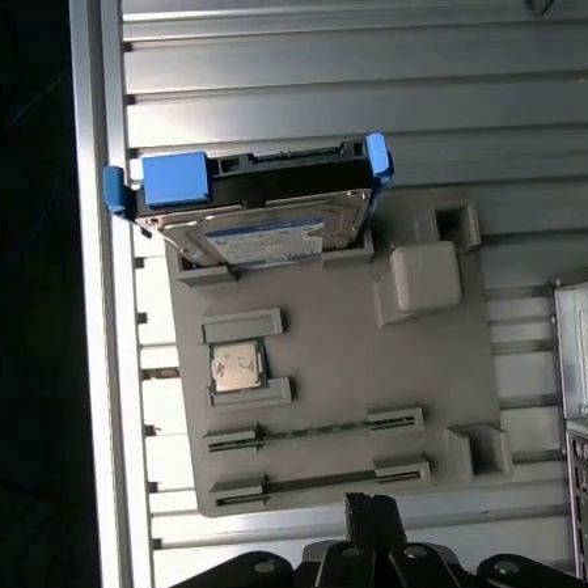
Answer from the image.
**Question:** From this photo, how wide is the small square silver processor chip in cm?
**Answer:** about 3.5 cm

